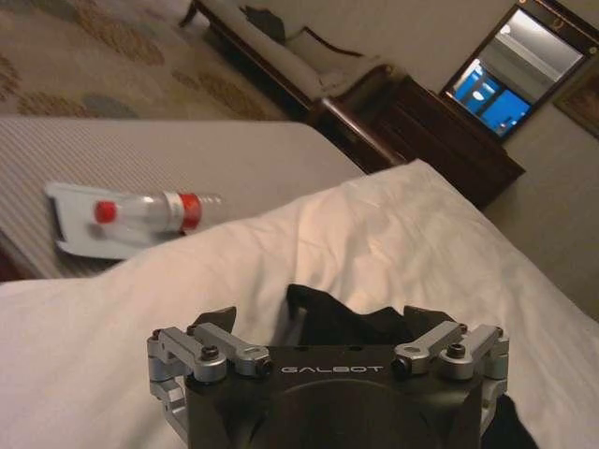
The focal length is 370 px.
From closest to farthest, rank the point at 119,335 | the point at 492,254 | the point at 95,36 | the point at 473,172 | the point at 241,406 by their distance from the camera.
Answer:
the point at 241,406 → the point at 119,335 → the point at 492,254 → the point at 95,36 → the point at 473,172

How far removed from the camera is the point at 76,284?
0.254m

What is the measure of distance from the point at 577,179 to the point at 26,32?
3.737m

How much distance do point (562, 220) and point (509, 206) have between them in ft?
1.364

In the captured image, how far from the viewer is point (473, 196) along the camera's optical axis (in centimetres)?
284.7

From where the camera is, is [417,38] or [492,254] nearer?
[492,254]

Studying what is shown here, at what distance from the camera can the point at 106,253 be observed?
0.480 meters

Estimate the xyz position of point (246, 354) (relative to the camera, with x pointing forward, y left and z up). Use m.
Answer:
(0.130, 0.020, -0.044)

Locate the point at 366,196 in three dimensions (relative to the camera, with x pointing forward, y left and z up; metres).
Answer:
(0.821, -0.142, 0.073)

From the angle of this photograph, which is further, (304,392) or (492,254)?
(492,254)

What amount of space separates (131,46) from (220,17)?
110.4 centimetres

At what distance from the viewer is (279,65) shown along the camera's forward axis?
9.801 ft

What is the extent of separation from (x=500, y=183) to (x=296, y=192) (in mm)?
2296

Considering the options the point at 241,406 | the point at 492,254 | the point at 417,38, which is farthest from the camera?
the point at 417,38

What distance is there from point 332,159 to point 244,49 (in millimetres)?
2115

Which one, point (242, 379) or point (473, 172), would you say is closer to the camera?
point (242, 379)

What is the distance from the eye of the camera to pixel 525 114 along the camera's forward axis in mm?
2971

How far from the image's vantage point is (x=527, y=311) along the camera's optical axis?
2.920 feet

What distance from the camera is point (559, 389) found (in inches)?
25.02

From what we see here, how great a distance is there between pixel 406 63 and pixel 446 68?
34.3cm

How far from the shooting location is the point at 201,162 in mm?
843

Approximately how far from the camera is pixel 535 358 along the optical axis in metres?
0.683

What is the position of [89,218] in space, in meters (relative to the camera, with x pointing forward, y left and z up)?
(0.515, 0.299, 0.016)
